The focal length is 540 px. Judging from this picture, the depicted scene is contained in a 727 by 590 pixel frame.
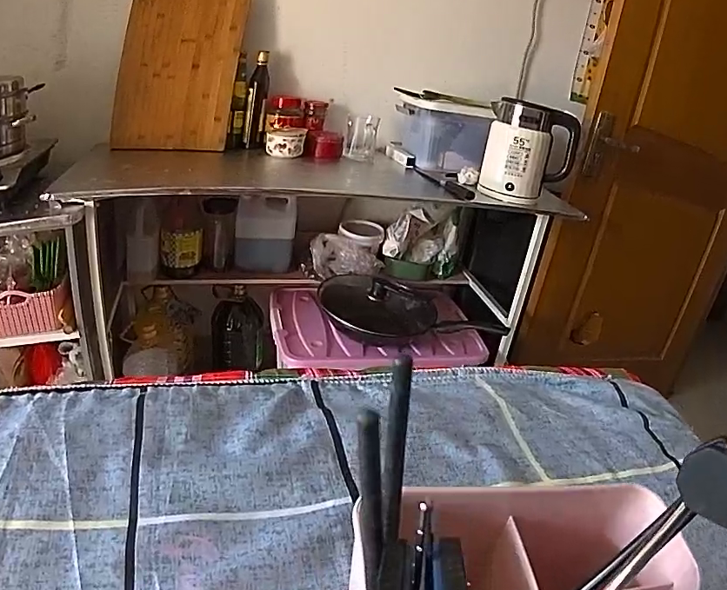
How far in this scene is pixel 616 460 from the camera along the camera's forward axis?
0.439m

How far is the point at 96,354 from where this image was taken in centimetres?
108.2

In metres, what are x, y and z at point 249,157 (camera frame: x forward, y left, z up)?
(1.262, 0.278, 0.342)

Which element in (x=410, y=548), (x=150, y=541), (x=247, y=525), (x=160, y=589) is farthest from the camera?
(x=247, y=525)

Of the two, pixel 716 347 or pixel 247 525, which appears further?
pixel 716 347

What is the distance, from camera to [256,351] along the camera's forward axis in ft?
4.931

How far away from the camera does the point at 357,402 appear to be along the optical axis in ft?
1.533

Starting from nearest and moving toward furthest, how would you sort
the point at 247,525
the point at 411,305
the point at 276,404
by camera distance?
the point at 247,525
the point at 276,404
the point at 411,305

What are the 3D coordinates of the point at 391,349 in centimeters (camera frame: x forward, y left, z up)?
(127.1, -6.7, -13.0)

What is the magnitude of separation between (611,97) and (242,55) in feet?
3.058

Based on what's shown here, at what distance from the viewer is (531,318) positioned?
147.3cm

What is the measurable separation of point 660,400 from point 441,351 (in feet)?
2.536

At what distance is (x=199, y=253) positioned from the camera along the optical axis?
1.367 metres

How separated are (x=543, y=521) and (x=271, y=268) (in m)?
1.263

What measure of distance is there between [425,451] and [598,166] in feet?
3.728

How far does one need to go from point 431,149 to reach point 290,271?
1.604 ft

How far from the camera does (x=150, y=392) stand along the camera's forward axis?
43.7cm

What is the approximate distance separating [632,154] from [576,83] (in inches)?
15.05

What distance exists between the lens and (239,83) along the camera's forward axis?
128.7 cm

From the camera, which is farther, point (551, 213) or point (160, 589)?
point (551, 213)

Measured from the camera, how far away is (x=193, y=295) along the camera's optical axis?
1434 millimetres

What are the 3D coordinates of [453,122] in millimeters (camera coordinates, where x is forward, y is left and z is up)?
(1286, -212, 439)

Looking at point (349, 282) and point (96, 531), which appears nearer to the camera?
point (96, 531)
